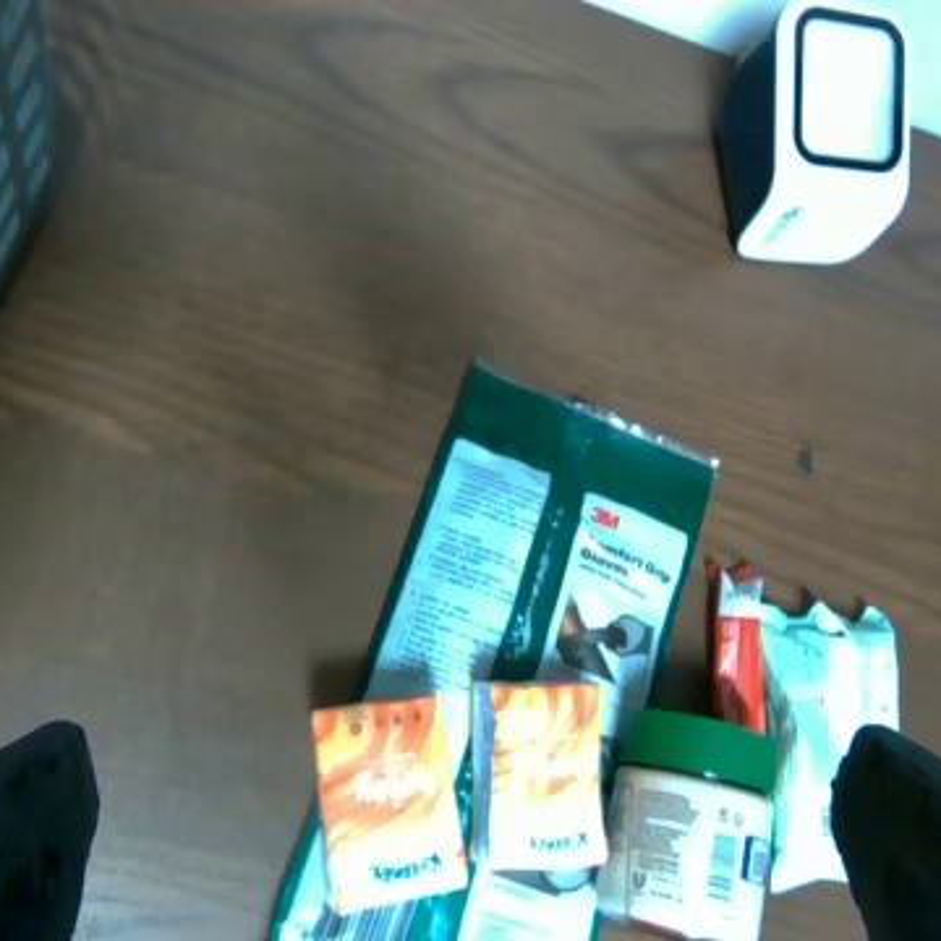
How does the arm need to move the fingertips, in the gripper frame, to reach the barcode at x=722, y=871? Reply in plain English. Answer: 103 mm to the right, 212 mm down and 156 mm forward, gripper frame.
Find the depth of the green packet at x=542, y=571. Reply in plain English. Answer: Its depth is about 405 mm.
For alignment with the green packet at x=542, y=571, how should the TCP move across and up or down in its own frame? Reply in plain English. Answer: In the end effector's frame, pointing the fingers straight at the green packet at x=542, y=571 calls for a shift of 39 mm to the right and 148 mm down.
